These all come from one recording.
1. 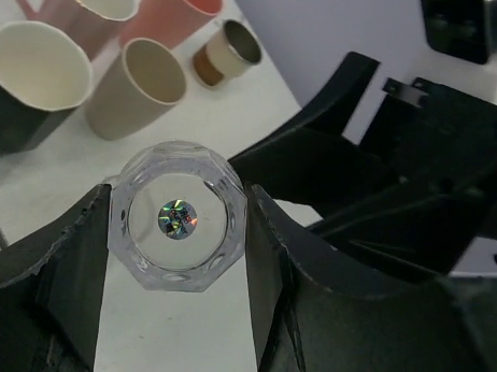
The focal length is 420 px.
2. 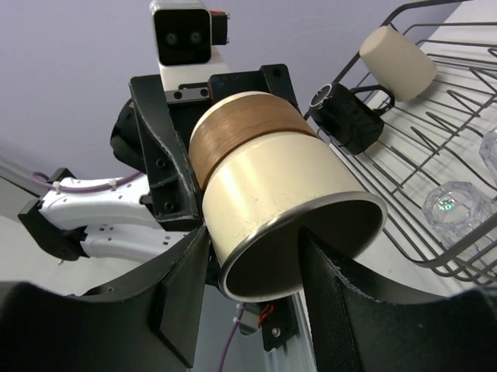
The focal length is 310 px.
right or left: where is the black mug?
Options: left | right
right
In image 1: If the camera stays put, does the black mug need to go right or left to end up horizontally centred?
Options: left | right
right
